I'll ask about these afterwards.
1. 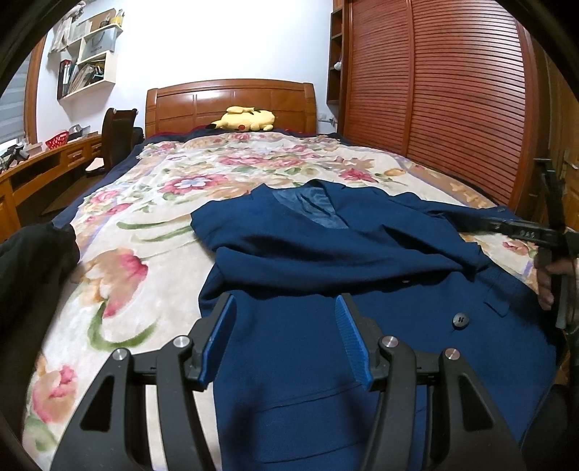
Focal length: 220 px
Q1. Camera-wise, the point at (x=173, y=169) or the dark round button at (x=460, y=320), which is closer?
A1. The dark round button at (x=460, y=320), by the look of it.

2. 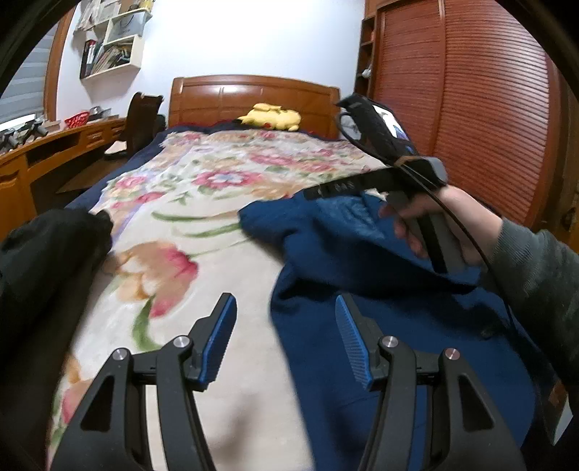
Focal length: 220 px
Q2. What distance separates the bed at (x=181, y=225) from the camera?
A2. It's 36.8 cm away.

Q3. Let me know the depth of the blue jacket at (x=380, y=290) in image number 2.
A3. Somewhere near 24.6 cm.

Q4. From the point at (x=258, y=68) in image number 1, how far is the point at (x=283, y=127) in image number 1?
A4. Somewhere around 61.3 cm.

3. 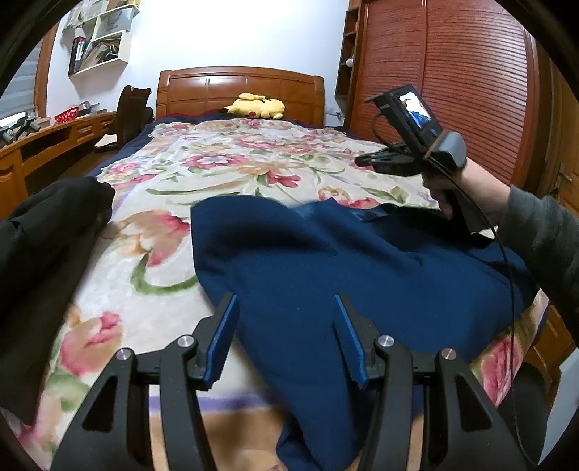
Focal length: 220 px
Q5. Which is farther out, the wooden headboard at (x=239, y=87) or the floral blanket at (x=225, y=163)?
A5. The wooden headboard sits farther back.

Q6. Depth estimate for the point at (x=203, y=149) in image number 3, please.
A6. The depth is 77.1 cm.

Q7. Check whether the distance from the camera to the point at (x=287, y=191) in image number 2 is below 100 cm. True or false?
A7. true

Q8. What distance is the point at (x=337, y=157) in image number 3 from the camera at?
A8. Maybe 83.6 cm.

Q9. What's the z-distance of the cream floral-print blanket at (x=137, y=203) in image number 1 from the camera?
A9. Roughly 47.1 cm.

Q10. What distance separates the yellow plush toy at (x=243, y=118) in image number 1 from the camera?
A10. The camera is 141.7 cm from the yellow plush toy at (x=243, y=118) in image number 1.

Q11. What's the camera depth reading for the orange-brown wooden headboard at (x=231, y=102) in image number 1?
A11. Estimated at 150.4 cm.

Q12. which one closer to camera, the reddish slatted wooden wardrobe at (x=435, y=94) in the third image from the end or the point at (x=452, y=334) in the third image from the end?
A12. The point at (x=452, y=334) in the third image from the end is closer to the camera.

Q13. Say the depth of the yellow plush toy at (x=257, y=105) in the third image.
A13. Close to 142.8 cm.

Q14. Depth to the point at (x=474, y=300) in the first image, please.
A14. Close to 19.7 cm.

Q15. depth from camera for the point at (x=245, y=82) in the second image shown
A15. It's roughly 145.2 cm from the lens.

